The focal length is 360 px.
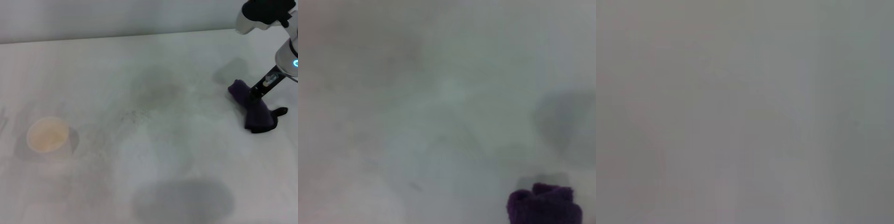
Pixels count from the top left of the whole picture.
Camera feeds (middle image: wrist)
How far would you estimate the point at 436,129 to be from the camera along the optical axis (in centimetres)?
24.5

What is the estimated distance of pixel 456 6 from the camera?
10.55 inches

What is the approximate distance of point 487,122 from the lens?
24.8cm

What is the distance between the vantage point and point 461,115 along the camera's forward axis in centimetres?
24.8

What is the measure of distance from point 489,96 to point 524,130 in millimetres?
33

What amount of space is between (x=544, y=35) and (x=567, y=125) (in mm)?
69

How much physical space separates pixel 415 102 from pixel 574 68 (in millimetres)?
117

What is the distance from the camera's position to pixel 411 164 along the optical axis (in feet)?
0.785

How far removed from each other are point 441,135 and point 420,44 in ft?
0.223

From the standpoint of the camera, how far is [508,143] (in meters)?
0.245

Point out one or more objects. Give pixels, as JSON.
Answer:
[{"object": "rag", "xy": [546, 219]}]

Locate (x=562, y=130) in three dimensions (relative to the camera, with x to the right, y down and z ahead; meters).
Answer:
(0.080, 0.013, 0.248)

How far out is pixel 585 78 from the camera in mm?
258

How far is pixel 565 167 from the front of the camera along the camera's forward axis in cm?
24.2

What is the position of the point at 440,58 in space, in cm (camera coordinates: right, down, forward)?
(-0.4, -3.8, 25.9)
